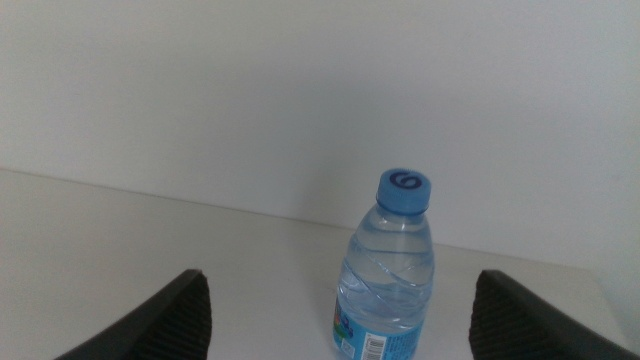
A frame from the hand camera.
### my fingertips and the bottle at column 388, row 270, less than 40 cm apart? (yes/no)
Yes

